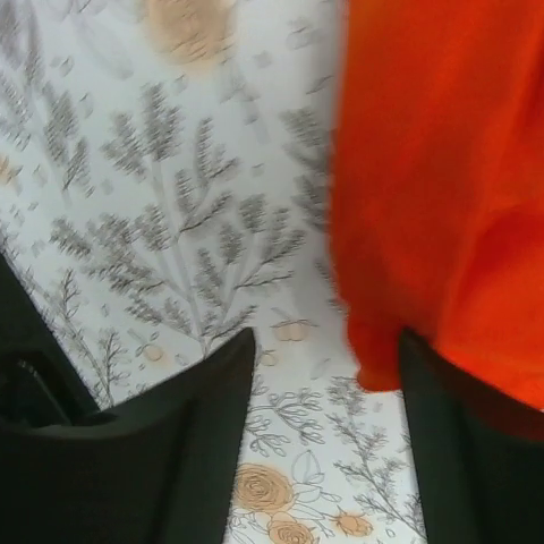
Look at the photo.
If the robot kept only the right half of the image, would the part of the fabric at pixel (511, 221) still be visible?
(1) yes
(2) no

1

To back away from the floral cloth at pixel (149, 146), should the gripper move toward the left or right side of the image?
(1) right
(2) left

1

